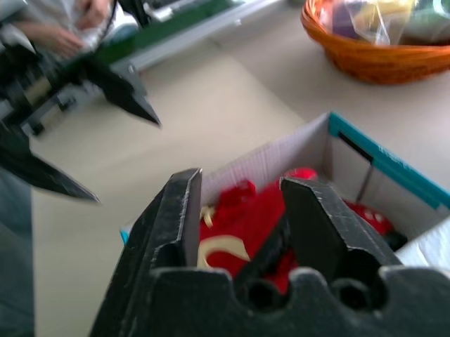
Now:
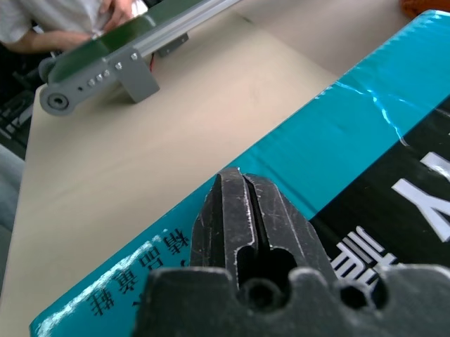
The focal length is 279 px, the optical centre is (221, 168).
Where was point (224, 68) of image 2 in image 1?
[198, 82]
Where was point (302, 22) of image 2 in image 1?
[259, 54]
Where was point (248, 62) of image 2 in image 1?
[216, 79]
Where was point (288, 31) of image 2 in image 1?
[248, 59]
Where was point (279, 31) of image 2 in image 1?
[241, 58]
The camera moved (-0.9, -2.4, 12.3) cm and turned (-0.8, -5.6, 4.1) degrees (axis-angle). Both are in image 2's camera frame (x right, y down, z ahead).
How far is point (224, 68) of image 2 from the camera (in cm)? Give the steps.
Same point in image 1: (198, 82)
Lens distortion: small
Corrected for the turn = (198, 82) rotated by (0.8, 5.6, -4.1) degrees = (219, 79)
Disparity in y = 79 - 68 = 11 px
Pixels from centre = 79 - 168 = -89 px
Depth = (focal length · move down - pixels from centre · move ahead) / disparity = (279 · (-2.4) - (-89) · 12.3) / 11 = (-669.6 - (-1094.7)) / 11 = 425.1 / 11 = 38.6 cm
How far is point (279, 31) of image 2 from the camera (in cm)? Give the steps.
Same point in image 1: (241, 58)
Lens distortion: small
Corrected for the turn = (241, 58) rotated by (0.8, 5.6, -4.1) degrees = (261, 50)
Disparity in y = 50 - 31 = 19 px
Pixels from centre = 50 - 168 = -118 px
Depth = (focal length · move down - pixels from centre · move ahead) / disparity = (279 · (-2.4) - (-118) · 12.3) / 19 = (-669.6 - (-1451.4)) / 19 = 781.8 / 19 = 41.1 cm
